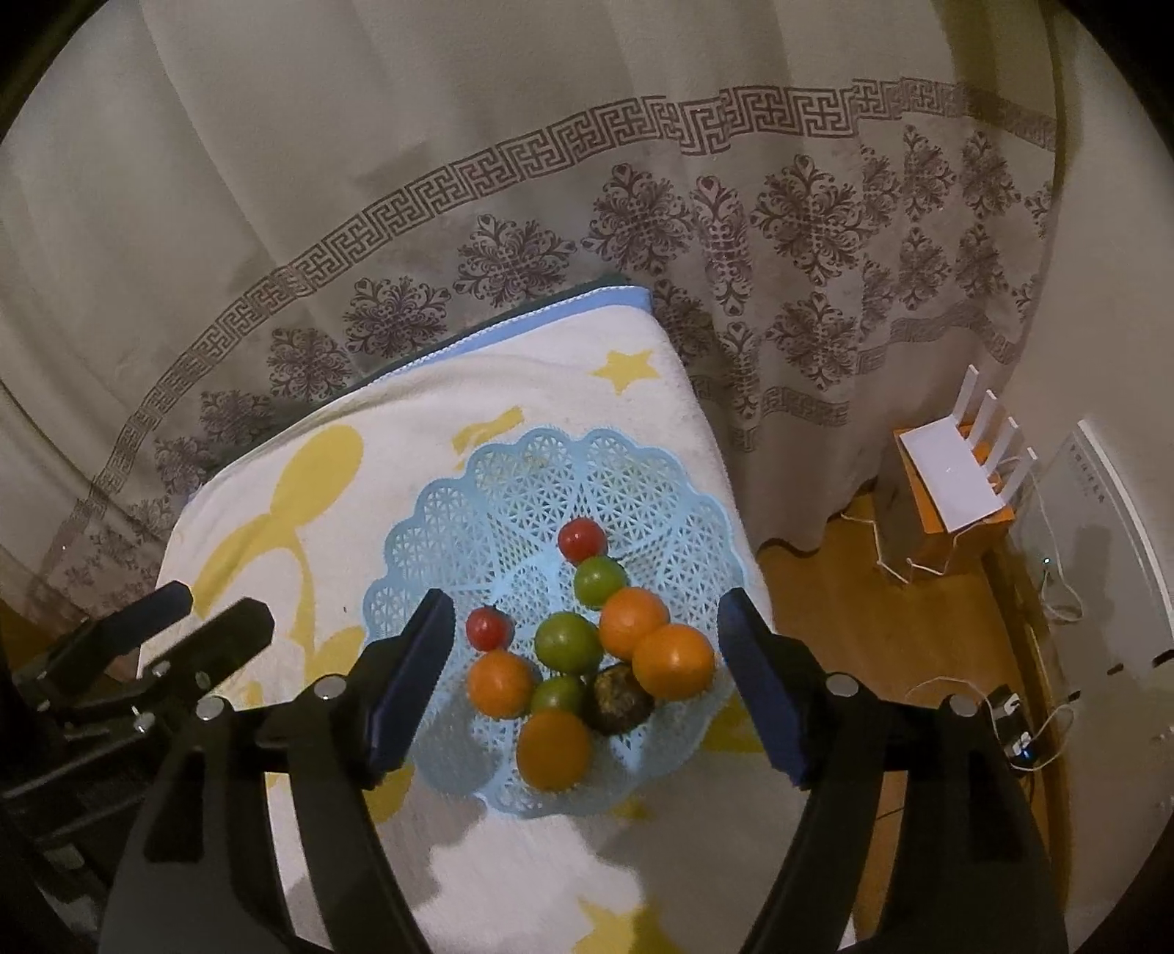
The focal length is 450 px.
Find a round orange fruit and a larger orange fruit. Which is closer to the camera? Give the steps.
Round orange fruit: pixel (674, 664), depth ≈ 18.2 cm
Larger orange fruit: pixel (633, 610), depth ≈ 21.7 cm
Depths: 18.2 < 21.7
Closer to the camera: round orange fruit
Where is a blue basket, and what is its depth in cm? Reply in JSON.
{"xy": [478, 538], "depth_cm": 29.1}
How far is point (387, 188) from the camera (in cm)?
35.9
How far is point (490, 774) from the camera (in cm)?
19.0
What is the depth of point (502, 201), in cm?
39.1
